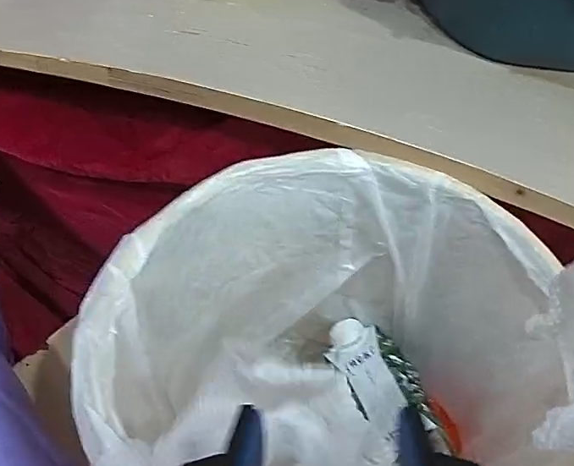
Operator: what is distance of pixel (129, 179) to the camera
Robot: About 45.6 cm.
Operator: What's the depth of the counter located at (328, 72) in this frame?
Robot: About 34.7 cm.
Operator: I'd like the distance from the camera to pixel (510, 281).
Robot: About 28.6 cm.
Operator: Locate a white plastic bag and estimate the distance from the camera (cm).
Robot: (192, 317), 31.1 cm
